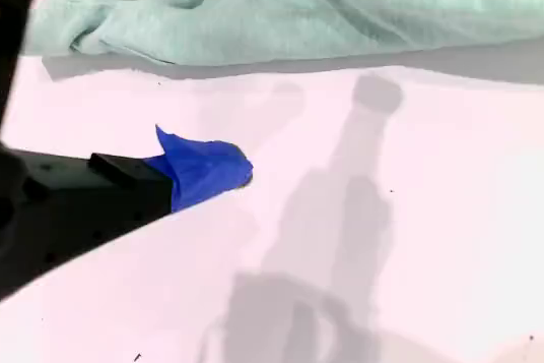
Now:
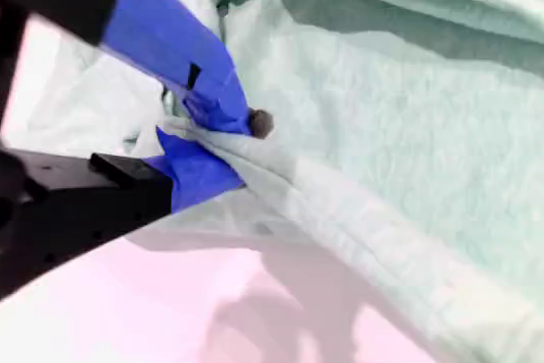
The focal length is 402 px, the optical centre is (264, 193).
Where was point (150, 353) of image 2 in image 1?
[202, 233]
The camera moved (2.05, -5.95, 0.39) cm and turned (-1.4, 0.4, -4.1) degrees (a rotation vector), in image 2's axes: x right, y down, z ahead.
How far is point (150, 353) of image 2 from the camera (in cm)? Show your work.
Match in image 1: (202, 233)
Lens distortion: small
With the camera's turn undone = (202, 233) rotated by (1.4, -0.4, 4.1) degrees = (197, 219)
Disparity in y = 219 − 353 = -134 px
Pixels from centre = 219 − 193 = 26 px
Depth = (focal length × move down − pixels from centre × move ahead) ÷ disparity = (402 × (-5.95) − 26 × 0.39) ÷ (-134) = (-2391.9 − 10.14) ÷ (-134) = -2402.04 ÷ (-134) = 17.9 cm
